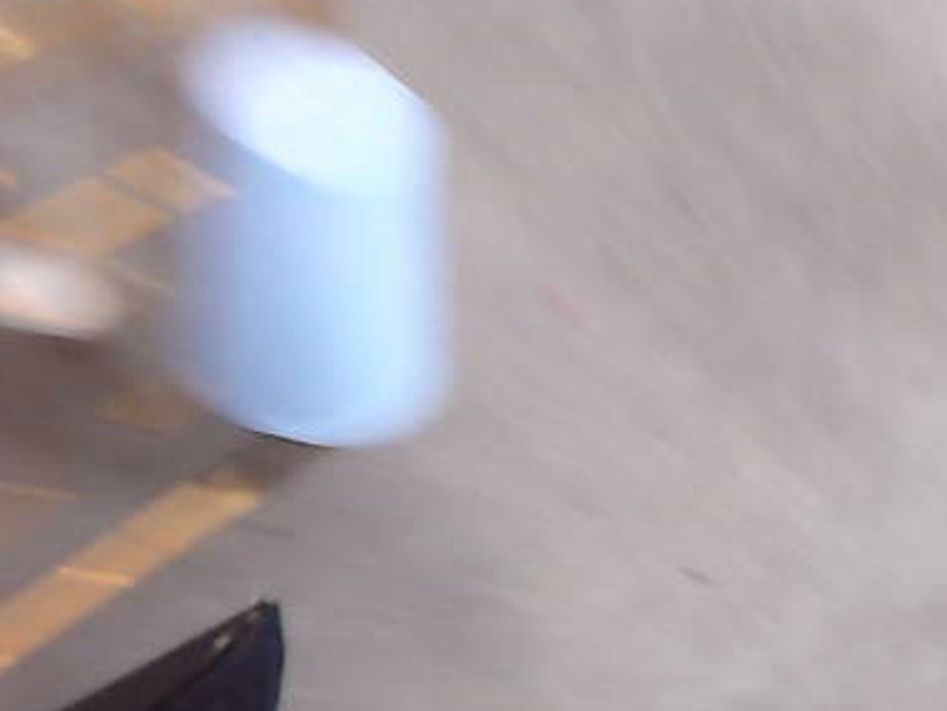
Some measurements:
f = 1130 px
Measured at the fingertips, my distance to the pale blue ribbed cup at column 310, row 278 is 9.1in.
